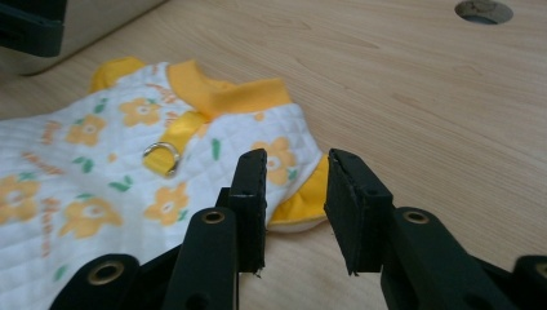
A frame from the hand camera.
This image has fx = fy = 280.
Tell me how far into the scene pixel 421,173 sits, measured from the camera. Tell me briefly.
Pixel 421,173 is at a depth of 17.2 centimeters.

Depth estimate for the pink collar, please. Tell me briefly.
No pink collar in view, so I can't say.

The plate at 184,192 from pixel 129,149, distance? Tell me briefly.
I can't see the plate here.

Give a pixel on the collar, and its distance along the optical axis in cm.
226,94, 18.9 centimeters

